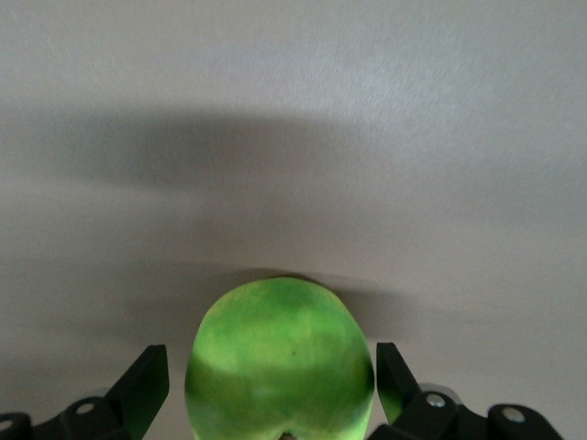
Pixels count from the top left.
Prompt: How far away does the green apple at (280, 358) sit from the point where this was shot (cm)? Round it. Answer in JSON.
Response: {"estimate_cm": 13}

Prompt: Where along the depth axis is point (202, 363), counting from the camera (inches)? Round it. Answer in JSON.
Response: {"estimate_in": 5}

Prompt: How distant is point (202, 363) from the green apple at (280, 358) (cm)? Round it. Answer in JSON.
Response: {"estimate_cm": 3}

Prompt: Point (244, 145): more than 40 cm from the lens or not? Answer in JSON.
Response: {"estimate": false}

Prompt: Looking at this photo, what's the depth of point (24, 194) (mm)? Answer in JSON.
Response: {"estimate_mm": 166}

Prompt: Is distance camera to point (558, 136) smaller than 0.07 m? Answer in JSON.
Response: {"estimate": false}

